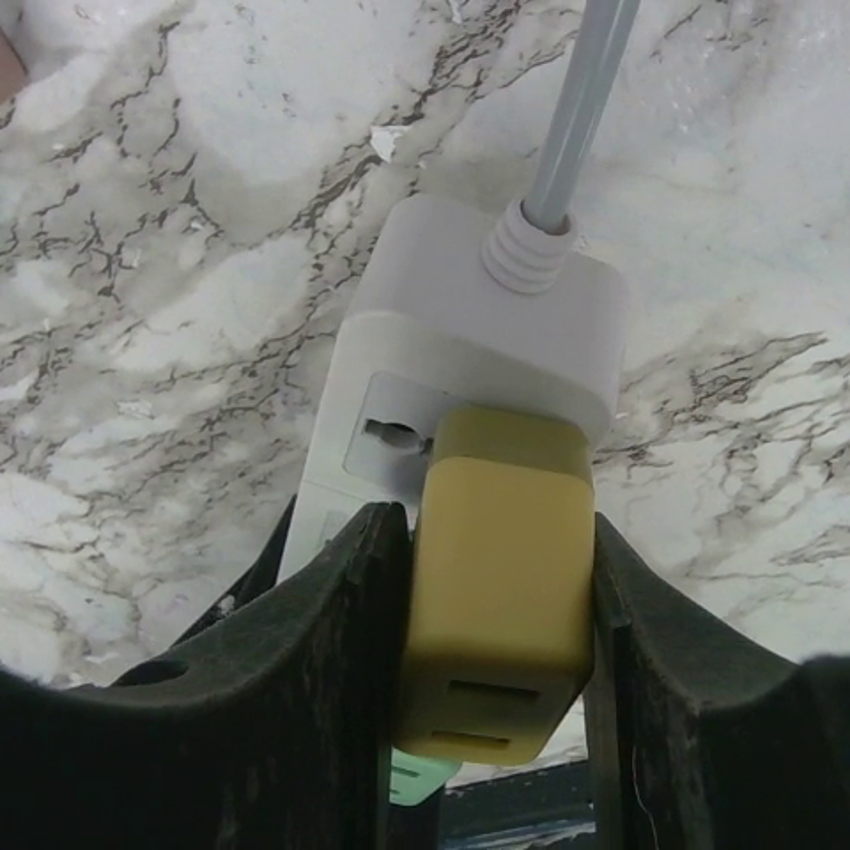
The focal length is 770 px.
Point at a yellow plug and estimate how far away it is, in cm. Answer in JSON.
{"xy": [496, 663], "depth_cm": 11.0}
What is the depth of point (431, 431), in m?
0.140
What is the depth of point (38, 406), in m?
0.241
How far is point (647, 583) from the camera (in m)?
0.103
